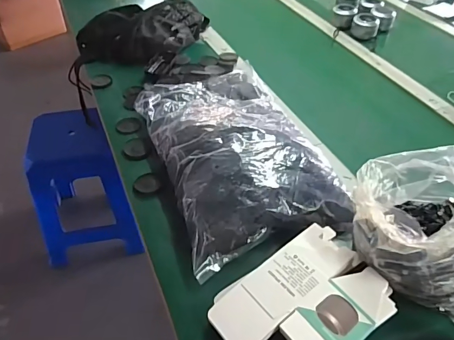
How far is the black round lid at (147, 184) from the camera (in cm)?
70.9
